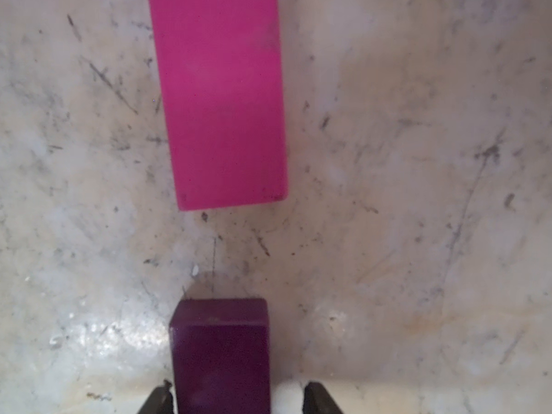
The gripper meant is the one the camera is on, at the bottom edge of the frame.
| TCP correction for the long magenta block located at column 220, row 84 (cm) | 0.4 left, then 8.5 up |
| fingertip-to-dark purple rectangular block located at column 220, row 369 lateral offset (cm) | 0.4 left |
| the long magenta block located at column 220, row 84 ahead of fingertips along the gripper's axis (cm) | 2.0 |
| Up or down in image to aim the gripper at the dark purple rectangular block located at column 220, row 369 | up |
